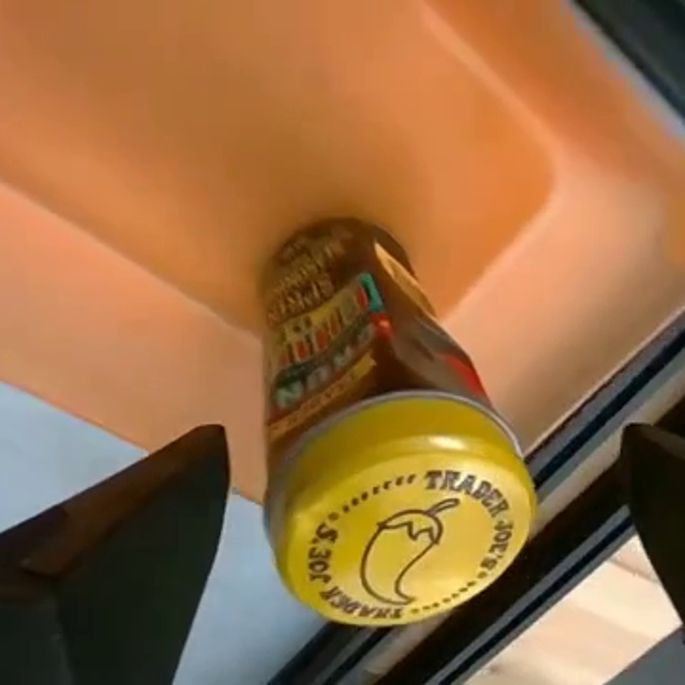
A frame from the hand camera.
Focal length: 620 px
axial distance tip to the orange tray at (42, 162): 81 millimetres
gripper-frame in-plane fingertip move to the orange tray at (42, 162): 102 millimetres left; 44 millimetres up
